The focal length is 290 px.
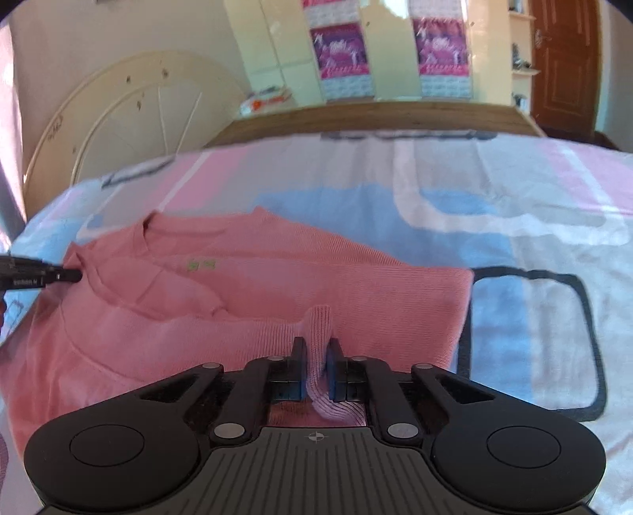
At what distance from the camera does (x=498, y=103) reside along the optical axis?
5.385 ft

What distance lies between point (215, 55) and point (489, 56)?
197.8cm

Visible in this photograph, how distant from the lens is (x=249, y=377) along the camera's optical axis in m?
0.082

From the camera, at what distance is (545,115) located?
180.7 cm

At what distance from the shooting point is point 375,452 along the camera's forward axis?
50mm

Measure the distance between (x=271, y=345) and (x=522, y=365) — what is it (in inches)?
5.68

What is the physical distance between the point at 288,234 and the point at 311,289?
72 mm

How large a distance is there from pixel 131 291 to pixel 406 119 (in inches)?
56.72

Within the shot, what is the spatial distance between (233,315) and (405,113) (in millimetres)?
1535

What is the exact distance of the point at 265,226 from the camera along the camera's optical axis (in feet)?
0.856

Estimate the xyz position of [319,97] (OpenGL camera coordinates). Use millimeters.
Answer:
(13, 1409, -2024)

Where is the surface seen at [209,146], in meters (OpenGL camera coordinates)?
(-0.666, 0.798, -1.603)

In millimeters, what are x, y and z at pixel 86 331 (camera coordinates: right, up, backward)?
(-206, -50, -199)

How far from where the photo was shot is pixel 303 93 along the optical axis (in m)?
2.025

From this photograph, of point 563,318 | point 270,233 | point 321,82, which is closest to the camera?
point 563,318

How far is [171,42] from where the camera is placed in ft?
3.841

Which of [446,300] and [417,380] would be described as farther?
[446,300]

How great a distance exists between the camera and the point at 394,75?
5.717ft

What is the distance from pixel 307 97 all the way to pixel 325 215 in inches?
88.43

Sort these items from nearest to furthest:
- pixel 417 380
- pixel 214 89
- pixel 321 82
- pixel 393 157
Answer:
pixel 417 380 < pixel 393 157 < pixel 214 89 < pixel 321 82

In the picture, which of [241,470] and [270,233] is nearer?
[241,470]

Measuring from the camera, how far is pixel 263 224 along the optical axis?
264mm

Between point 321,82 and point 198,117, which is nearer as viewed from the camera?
point 198,117
